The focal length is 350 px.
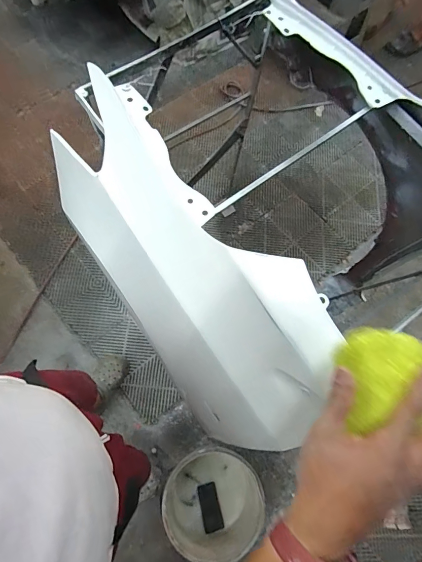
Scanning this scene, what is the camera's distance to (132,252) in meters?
0.844

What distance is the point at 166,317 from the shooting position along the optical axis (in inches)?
33.16

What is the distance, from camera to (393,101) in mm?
679

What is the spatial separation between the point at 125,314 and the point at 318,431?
1255 millimetres

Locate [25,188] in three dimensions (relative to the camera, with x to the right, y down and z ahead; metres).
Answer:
(-0.909, -0.454, 1.735)

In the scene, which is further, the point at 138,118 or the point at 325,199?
the point at 325,199

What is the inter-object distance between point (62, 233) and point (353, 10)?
1.832 meters

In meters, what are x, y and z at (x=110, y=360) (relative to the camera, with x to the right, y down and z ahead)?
(-0.408, 0.324, 1.435)

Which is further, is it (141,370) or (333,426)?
(141,370)

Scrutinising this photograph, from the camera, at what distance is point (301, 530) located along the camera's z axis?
30.3cm

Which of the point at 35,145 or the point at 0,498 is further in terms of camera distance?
the point at 35,145

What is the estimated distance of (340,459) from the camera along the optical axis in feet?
1.010

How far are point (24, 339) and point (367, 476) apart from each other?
1468mm

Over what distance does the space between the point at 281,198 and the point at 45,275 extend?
1.154 metres

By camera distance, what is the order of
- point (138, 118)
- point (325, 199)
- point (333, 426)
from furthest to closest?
point (325, 199)
point (138, 118)
point (333, 426)

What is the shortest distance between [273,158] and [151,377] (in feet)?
4.073

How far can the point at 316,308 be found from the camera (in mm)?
509

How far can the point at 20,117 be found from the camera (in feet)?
5.963

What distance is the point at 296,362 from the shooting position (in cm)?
51.9

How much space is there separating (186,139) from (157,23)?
638 mm

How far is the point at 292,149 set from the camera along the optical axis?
185.5 centimetres

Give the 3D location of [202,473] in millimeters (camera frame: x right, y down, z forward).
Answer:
(-30, 688, 1261)

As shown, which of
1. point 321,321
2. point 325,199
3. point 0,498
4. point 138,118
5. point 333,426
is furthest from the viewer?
point 325,199
